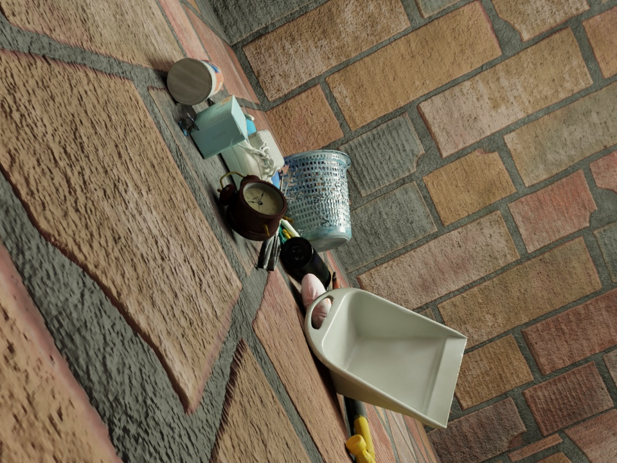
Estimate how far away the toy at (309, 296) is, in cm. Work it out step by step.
Opposite edges: (305, 275), (324, 319)
Real size parallel to the image plane ≈ 9.8 cm
Size in pixels = √((324 - 305)² + (319 - 275)²) = 48 px
Focal length ≈ 590 px
Depth = focal length × real size / size in pixels = 590 × 9.8 / 48 = 120.5 cm
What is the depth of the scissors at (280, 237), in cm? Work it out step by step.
Opposite edges: (282, 169), (262, 269)
Real size parallel to the image plane ≈ 16.5 cm
Size in pixels = √((282 - 262)² + (269 - 169)²) = 102 px
Depth = focal length × real size / size in pixels = 590 × 16.5 / 102 = 95.4 cm
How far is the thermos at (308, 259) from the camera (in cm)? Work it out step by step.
Opposite edges: (287, 239), (325, 289)
Real size parallel to the image plane ≈ 13.8 cm
Size in pixels = √((325 - 287)² + (289 - 239)²) = 63 px
Depth = focal length × real size / size in pixels = 590 × 13.8 / 63 = 129.2 cm
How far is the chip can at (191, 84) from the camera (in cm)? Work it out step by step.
Opposite edges: (166, 81), (223, 81)
Real size parallel to the image plane ≈ 9.7 cm
Size in pixels = 223 - 166 = 57 px
Depth = focal length × real size / size in pixels = 590 × 9.7 / 57 = 100.4 cm
